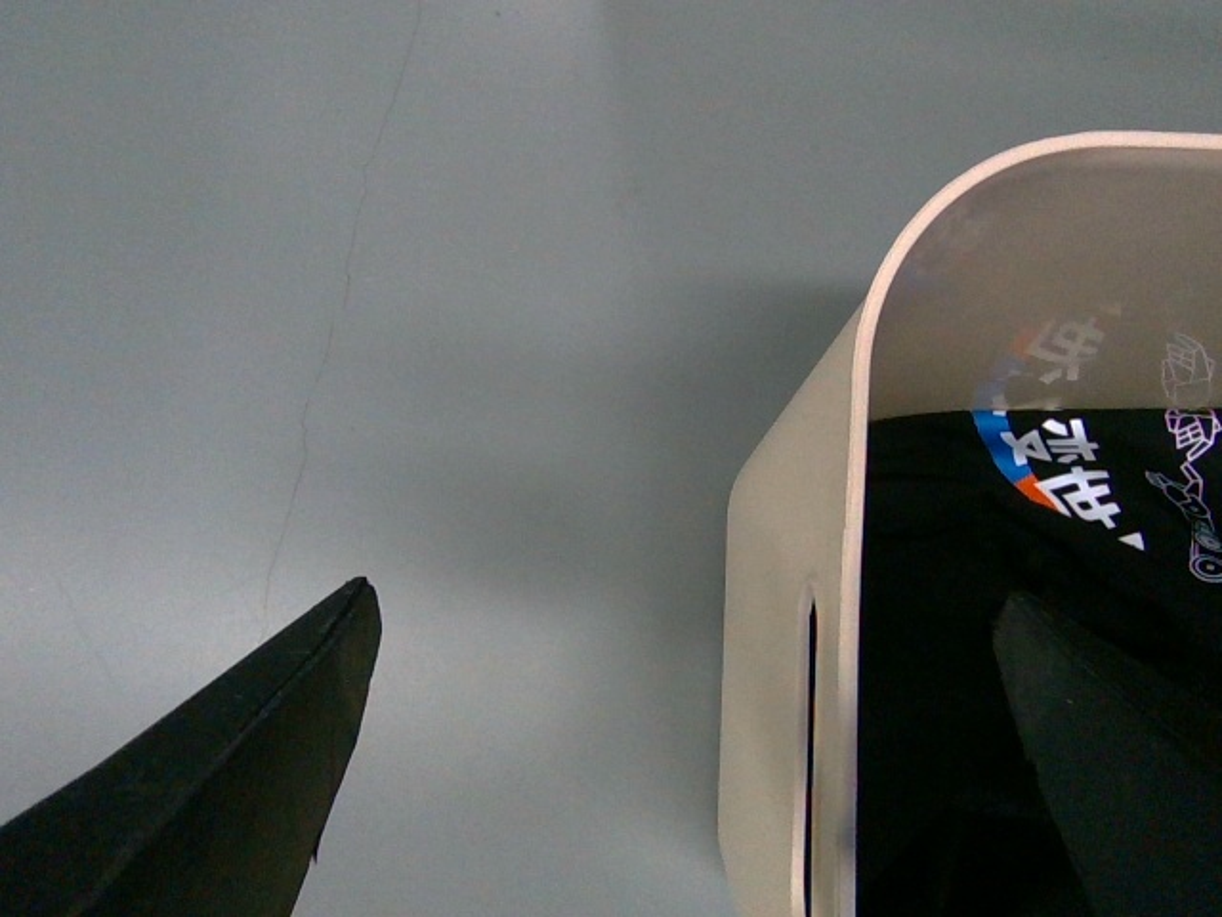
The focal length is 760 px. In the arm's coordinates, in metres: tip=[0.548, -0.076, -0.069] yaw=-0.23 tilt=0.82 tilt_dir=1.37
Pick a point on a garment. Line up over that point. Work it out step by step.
Garment: pixel (991, 574)
Going straight down, the gripper lands at: (634, 675)
Error right in the picture ≈ 0.147 m
Error up in the picture ≈ 0.043 m
Picture right, in the arm's axes = (cos(yaw), sin(yaw)) = (cos(-0.23), sin(-0.23)) = (0.974, -0.228)
Picture up, in the arm's axes = (-sin(yaw), cos(yaw)) = (0.228, 0.974)
Move = error right * picture right + error up * picture up = 0.147 * (0.974, -0.228) + 0.043 * (0.228, 0.974) = (0.153, 0.008) m
New position = tip + move = (0.548, -0.076) + (0.153, 0.008) = (0.701, -0.068) m
Length of the move = sqrt(0.153^2 + 0.008^2) = 0.153 m
Lined up before the move (within 0.02 m)? 0.153 >= 0.02, so no
